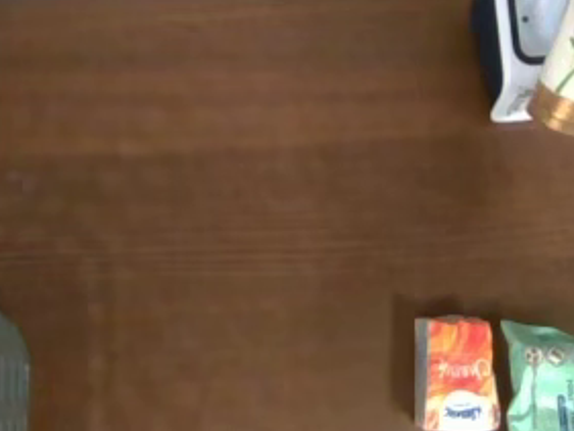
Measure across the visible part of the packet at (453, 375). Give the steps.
Real size ≈ 5.4 cm
Endpoints: (415, 375), (493, 375)
Apparent size = 493 − 415 = 78 px
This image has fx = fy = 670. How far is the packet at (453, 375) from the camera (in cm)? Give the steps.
Depth = focal length × real size / apparent size = 670 × 5.4 / 78 = 46.4 cm
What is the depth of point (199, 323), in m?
0.492
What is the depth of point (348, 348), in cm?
49.2
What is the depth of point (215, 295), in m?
0.500
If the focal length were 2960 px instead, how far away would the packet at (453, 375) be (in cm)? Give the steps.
Depth = focal length × real size / apparent size = 2960 × 5.4 / 78 = 204.9 cm
